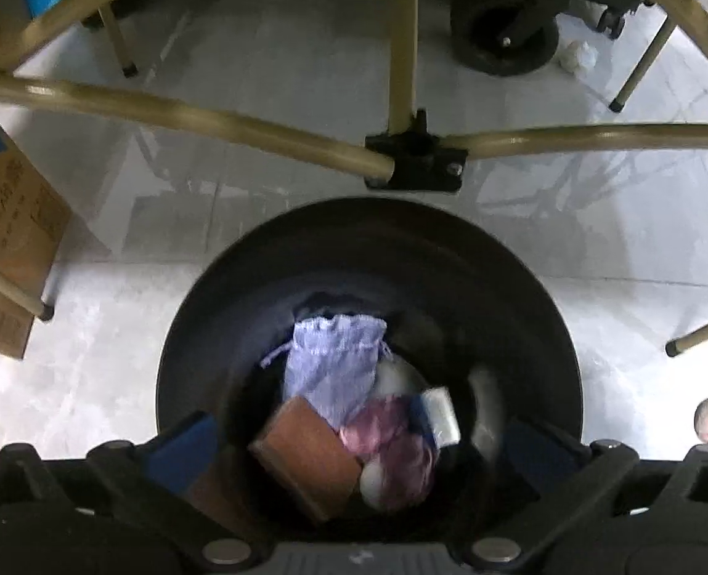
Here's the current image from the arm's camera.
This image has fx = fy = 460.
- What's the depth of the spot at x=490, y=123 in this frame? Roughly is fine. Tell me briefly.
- 622 mm from the camera.
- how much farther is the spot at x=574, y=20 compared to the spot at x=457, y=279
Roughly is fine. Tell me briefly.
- The spot at x=574, y=20 is 459 mm farther back.
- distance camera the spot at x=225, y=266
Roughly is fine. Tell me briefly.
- Its depth is about 240 mm.
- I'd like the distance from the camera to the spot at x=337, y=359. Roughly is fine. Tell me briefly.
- It's about 414 mm away.
